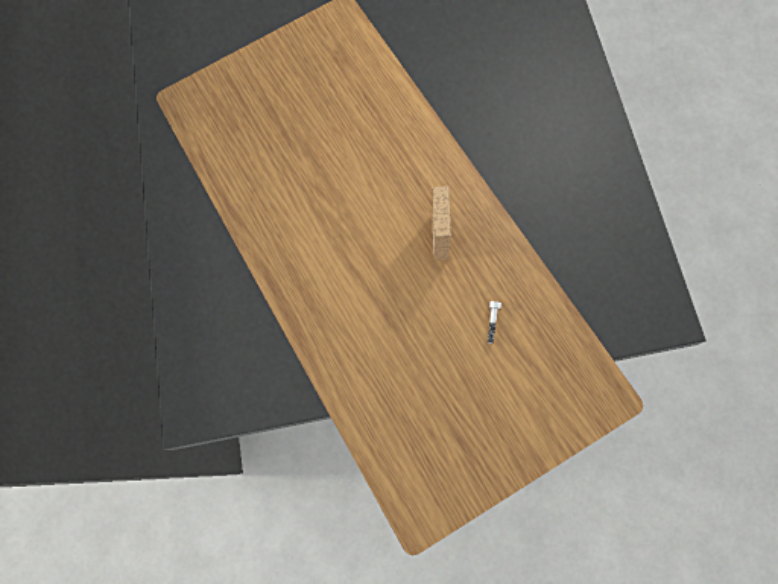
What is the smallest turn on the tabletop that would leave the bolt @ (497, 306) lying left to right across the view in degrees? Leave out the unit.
80
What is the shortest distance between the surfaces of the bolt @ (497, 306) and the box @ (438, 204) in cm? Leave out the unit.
7.3
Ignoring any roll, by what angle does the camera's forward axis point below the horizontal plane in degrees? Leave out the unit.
73
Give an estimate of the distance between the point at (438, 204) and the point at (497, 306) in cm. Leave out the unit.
13.8
